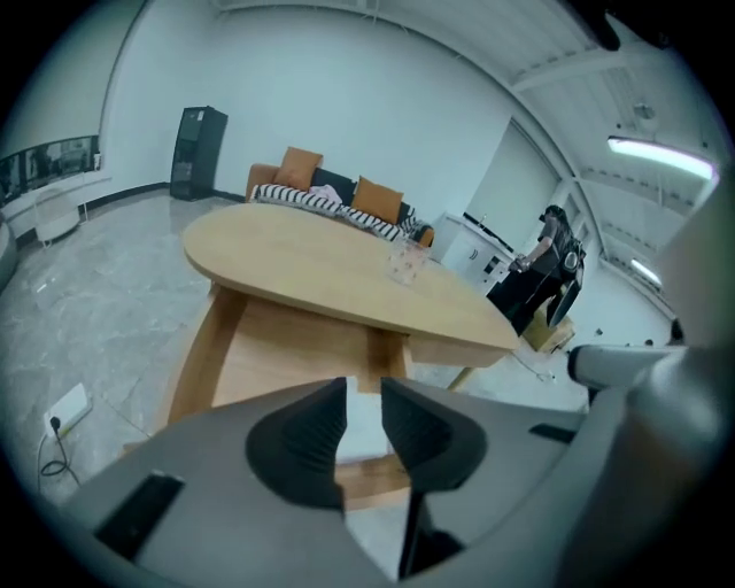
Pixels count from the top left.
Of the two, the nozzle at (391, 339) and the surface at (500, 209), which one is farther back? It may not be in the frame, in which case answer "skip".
skip
Find the distance between the surface at (466, 254) and the surface at (316, 138). Give it in millimetres. No need to be exact.
2048 mm
Please compare the surface at (354, 318) and the wooden table at (310, 258) and say which is nearer to the camera. It may not be in the frame, in which case answer "skip".
the surface at (354, 318)
